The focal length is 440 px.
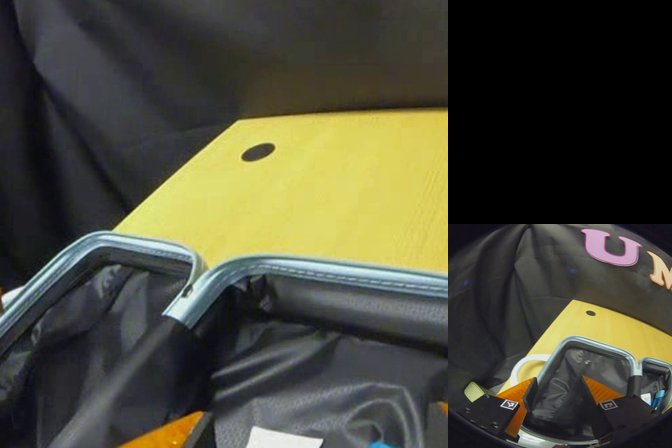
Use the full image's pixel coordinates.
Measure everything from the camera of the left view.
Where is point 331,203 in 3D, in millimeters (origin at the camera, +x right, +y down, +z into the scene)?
(119, -26, 469)

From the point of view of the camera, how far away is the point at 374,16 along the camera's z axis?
488 mm

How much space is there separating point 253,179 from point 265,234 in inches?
5.34

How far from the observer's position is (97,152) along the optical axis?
0.904 meters

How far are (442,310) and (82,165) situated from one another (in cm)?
78.5

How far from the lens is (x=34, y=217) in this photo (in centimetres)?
86.4

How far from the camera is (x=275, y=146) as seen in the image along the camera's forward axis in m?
0.629

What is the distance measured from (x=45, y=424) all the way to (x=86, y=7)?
730 mm

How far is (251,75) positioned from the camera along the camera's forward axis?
0.634 m

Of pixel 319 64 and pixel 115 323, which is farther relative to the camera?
pixel 319 64

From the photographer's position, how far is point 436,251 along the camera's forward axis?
35.1 cm

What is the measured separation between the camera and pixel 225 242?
19.65 inches

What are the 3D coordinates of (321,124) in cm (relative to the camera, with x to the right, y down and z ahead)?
(14.2, -17.2, 62.4)

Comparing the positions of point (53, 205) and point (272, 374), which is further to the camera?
point (53, 205)

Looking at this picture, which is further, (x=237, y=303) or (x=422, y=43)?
(x=422, y=43)

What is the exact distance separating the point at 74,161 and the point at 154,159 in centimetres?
17.6

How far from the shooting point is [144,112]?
2.582 feet
